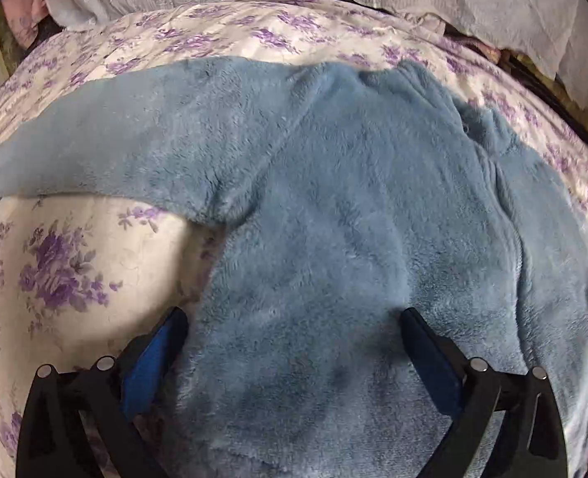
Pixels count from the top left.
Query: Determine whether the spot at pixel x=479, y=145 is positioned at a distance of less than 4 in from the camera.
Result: nope
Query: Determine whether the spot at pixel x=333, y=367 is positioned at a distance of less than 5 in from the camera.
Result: yep
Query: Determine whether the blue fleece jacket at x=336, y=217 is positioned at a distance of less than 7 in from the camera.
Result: yep
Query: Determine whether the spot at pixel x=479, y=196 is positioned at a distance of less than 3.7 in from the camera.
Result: nope
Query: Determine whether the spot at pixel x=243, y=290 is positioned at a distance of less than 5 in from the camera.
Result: yep
